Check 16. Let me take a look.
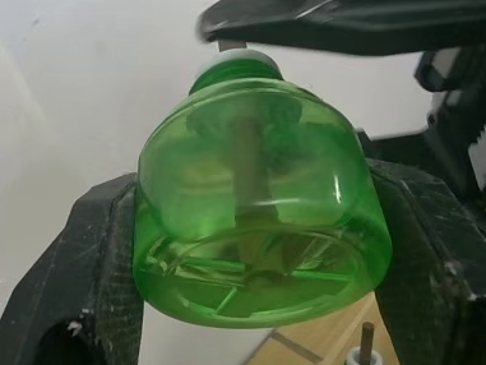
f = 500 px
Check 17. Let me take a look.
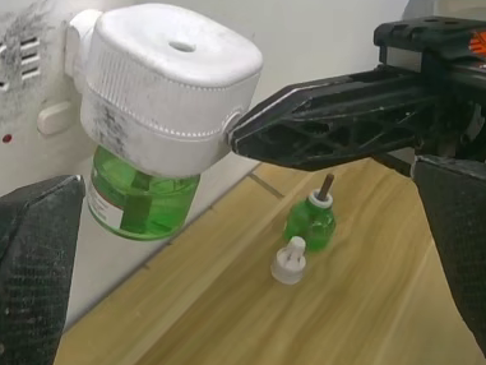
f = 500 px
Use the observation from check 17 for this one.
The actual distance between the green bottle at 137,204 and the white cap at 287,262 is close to 29.2 cm.
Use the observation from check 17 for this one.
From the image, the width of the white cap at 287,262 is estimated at 2.8 cm.
